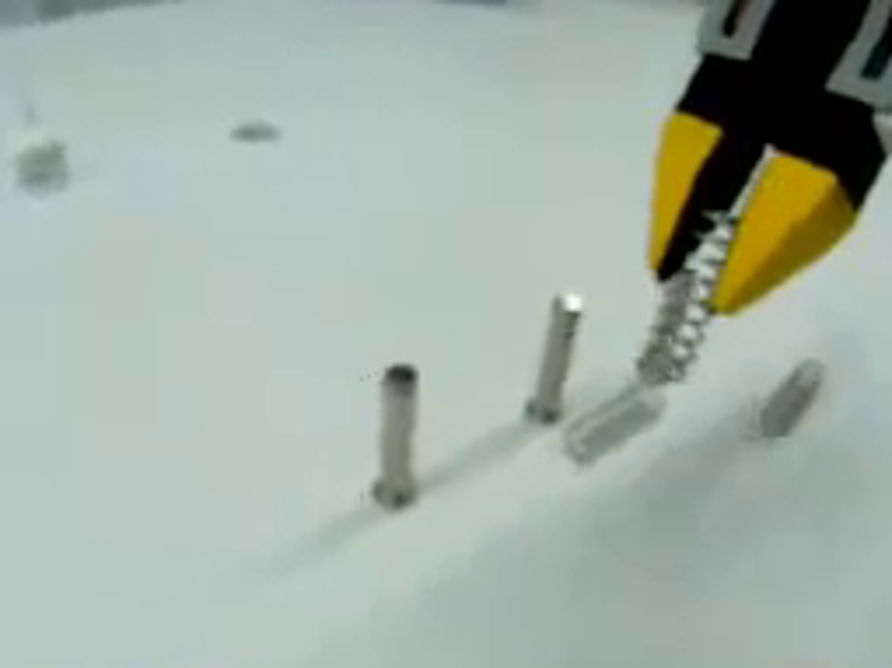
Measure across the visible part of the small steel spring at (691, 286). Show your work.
Physical span ~ 5.0 cm
Edges: (659, 384), (714, 218)
Span in the image = sqrt((714 - 659)**2 + (384 - 218)**2) = 175 px
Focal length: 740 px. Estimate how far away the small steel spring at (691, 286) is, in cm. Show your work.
Depth = focal length * physical span / span in the image = 740 * 5.0 / 175 = 21.1 cm
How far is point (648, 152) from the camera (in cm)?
59.9
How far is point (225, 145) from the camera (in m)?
0.504
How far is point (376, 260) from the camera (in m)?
0.401
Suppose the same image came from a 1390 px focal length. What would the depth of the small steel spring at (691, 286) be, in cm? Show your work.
Depth = focal length * physical span / span in the image = 1390 * 5.0 / 175 = 39.7 cm
